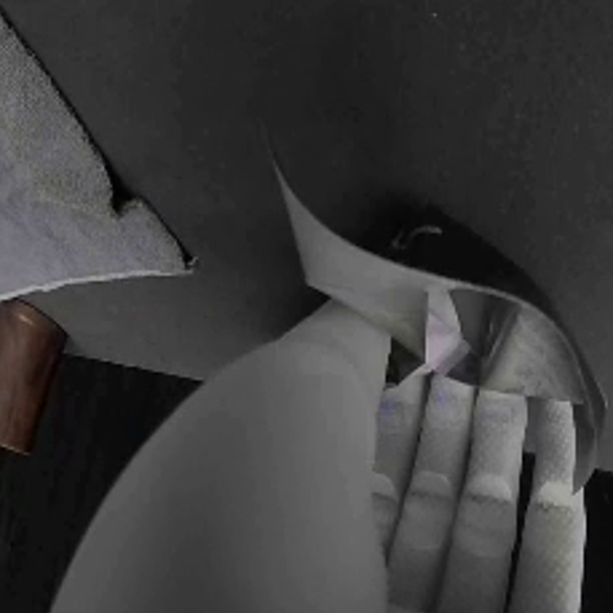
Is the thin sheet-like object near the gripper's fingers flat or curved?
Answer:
The thin sheet-like object is curved.
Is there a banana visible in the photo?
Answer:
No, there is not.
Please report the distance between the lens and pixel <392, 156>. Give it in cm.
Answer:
~9.5 centimeters.
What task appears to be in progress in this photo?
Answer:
The gripper appears to be handling or reaching for a thin, curved object on a dark surface.
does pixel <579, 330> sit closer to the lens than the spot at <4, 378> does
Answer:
Yes.
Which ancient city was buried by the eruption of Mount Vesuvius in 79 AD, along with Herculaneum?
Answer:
The city of Pompeii was buried by the eruption.
